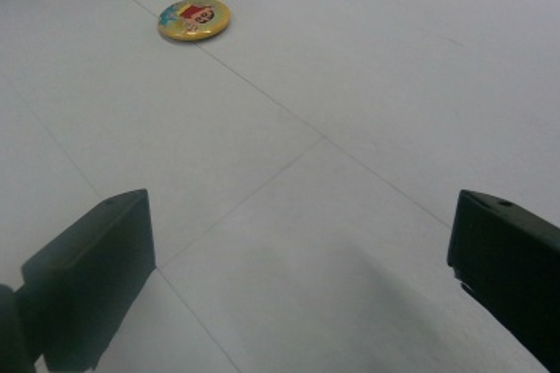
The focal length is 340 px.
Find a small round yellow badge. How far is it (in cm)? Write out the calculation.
Pixel: (193, 19)
Endpoints: (159, 20), (229, 20)
Apparent size = 229 - 159 = 70 px
Actual size ≈ 4.2 cm
Distance from the camera = focal length * actual size / apparent size = 340 * 4.2 / 70 = 20.4 cm
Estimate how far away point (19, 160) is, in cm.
15.3
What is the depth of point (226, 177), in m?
0.146
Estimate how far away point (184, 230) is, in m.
0.133
